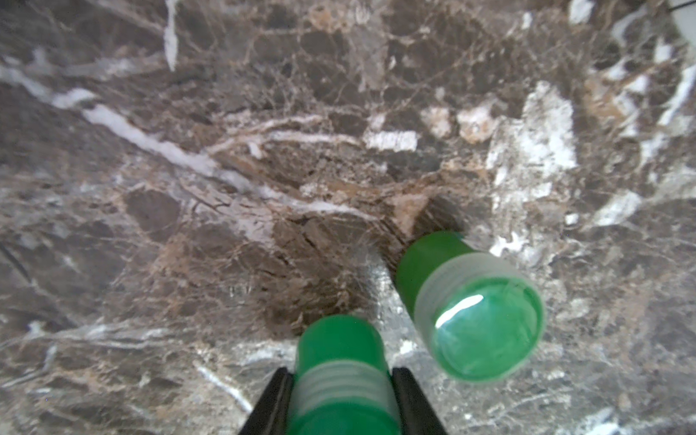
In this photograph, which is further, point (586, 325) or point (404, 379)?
point (586, 325)

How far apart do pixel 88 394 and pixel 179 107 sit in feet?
0.358

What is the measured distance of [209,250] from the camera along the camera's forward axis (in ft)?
0.319

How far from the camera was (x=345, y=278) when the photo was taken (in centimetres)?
10.6

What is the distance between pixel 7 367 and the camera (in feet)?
0.331

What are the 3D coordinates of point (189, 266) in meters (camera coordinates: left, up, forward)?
(0.055, -0.016, 0.098)

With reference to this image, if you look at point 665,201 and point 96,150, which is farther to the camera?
point 665,201

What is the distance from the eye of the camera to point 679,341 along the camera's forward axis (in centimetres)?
13.3

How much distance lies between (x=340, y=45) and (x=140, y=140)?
66 millimetres

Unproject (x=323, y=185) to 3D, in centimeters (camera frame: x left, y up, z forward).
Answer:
(0.9, 1.0, 9.6)

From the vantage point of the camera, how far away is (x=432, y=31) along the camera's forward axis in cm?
8.7

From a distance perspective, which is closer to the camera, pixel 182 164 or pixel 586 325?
pixel 182 164

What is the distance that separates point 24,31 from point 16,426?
13.4 cm

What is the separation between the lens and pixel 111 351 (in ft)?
0.340

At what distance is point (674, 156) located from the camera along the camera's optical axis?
10.7cm

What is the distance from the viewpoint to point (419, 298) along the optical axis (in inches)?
3.35

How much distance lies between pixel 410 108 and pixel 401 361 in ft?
0.305

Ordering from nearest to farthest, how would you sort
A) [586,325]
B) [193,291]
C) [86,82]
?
[86,82], [193,291], [586,325]

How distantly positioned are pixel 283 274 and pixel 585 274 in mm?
120

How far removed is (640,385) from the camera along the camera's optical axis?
0.138m

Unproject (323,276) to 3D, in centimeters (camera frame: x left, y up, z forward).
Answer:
(0.9, -2.0, 10.5)

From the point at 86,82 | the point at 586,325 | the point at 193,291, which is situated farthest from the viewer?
the point at 586,325

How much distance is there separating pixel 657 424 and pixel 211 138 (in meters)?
0.242
